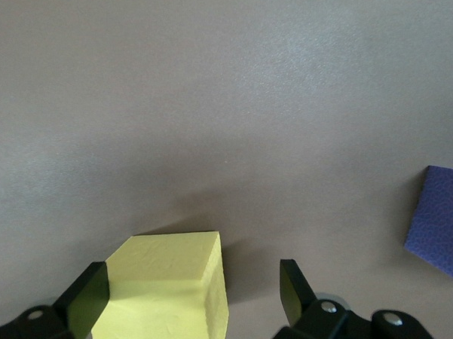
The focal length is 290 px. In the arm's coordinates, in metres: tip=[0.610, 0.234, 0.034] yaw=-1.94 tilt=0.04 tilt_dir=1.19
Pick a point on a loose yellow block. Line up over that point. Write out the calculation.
Loose yellow block: pixel (166, 286)
Spot straight below the gripper: (194, 265)
Gap right in the image ≈ -0.011 m
Gap up in the image ≈ 0.002 m
Image right, in the arm's axes = (cos(yaw), sin(yaw)) = (cos(-1.94), sin(-1.94)) = (-0.361, -0.933)
Image up, in the arm's axes = (-sin(yaw), cos(yaw)) = (0.933, -0.361)
Move = gap right × image right + gap up × image up = -0.011 × (-0.361, -0.933) + 0.002 × (0.933, -0.361) = (0.006, 0.010) m
Target = tip + move = (0.610, 0.234) + (0.006, 0.010) = (0.616, 0.244) m
Length of the move = √(0.006² + 0.010²) = 0.012 m
Already lined up (within 0.02 m)? 0.012 < 0.02, so yes
